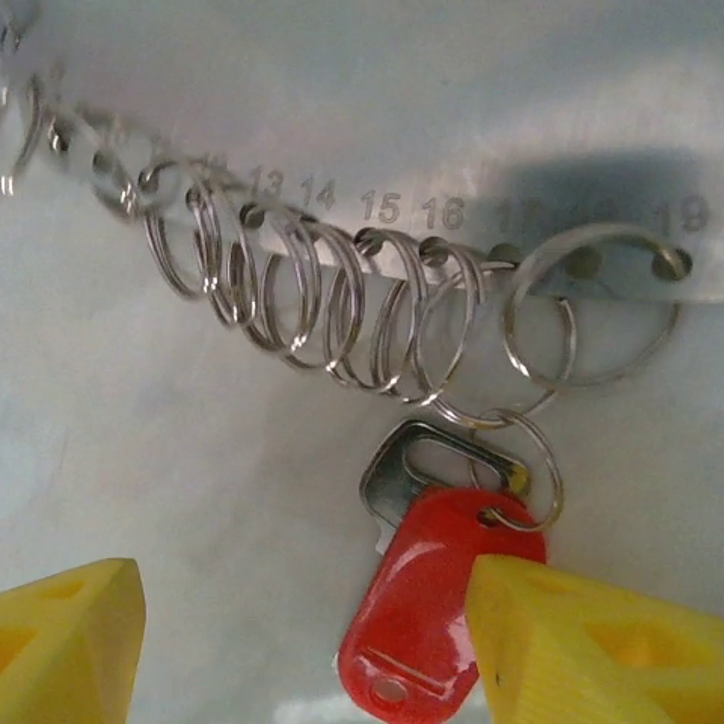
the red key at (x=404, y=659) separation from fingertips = 2cm.
